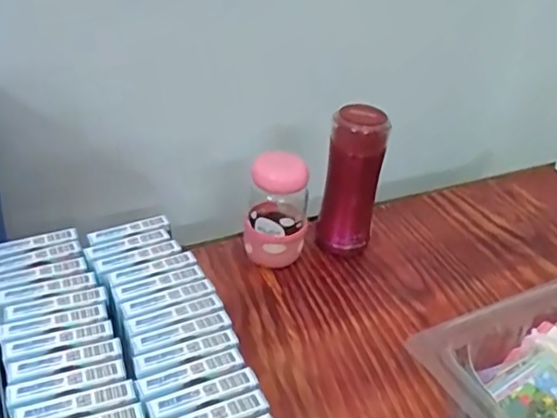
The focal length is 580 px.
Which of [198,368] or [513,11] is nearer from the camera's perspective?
[198,368]

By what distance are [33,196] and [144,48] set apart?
417mm

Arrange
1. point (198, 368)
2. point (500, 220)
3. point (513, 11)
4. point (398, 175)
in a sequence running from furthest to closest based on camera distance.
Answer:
point (398, 175) > point (513, 11) > point (500, 220) > point (198, 368)

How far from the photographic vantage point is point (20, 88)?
27.61 inches

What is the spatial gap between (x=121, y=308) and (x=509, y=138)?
0.963 metres

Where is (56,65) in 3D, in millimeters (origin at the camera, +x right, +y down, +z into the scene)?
(-241, -155, 633)

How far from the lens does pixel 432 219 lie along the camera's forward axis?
838 mm

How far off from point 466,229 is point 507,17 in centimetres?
45.3

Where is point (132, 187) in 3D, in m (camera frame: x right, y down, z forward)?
(-0.256, -0.038, 1.018)

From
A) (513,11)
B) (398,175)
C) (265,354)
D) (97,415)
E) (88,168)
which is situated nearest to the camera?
(97,415)

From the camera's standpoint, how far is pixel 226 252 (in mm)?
745

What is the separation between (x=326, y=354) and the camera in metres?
0.614

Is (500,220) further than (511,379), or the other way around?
(500,220)

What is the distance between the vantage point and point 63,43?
1.883 ft

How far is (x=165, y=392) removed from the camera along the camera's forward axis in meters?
0.475

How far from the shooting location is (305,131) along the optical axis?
1.064 metres

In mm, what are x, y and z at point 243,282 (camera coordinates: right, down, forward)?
(-41, 86, 684)

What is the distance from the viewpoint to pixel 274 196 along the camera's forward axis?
682mm

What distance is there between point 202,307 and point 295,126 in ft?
1.803

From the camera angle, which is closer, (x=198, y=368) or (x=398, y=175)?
(x=198, y=368)

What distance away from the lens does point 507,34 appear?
1072 mm

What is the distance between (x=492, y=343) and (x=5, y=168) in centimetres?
74.6

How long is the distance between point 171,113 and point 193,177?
19.5cm
